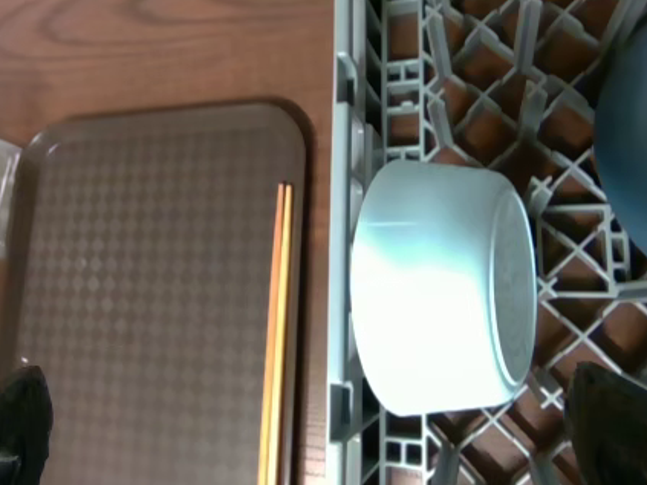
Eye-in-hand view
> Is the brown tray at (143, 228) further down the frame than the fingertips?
No.
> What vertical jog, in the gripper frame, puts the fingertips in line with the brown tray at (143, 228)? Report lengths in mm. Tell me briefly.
It's 113 mm down in the gripper's frame.
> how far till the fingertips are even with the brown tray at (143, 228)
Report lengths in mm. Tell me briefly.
323 mm or so.
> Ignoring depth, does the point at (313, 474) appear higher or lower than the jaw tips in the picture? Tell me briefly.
In the picture, the point at (313, 474) appears lower than the jaw tips.
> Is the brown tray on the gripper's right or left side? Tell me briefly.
Left, that's it.
